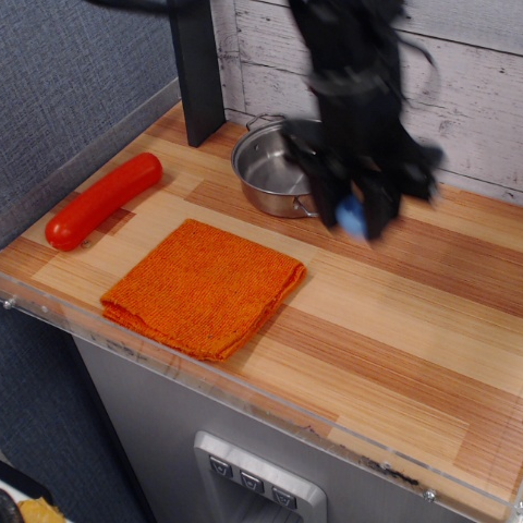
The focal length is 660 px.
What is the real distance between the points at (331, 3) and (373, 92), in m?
0.054
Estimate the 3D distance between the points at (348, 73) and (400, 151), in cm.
5.0
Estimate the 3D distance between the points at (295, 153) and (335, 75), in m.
0.081
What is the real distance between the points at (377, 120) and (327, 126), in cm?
2.7
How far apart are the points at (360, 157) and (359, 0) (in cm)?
9.4
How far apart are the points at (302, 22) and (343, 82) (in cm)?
3.3
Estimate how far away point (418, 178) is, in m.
0.351
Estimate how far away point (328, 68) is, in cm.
31.9
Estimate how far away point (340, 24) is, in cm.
30.1
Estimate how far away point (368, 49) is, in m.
0.321
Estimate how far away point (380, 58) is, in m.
0.323
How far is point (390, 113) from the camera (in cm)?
36.0
